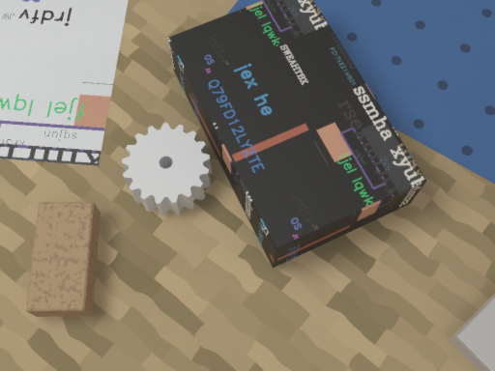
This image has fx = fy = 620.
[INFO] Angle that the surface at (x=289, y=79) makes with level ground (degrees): 0°
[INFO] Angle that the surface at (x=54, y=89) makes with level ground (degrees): 0°
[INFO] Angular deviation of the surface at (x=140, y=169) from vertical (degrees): 90°
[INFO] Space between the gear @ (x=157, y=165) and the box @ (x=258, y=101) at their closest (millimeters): 5 mm
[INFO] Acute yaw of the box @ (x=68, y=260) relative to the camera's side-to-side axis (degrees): 90°
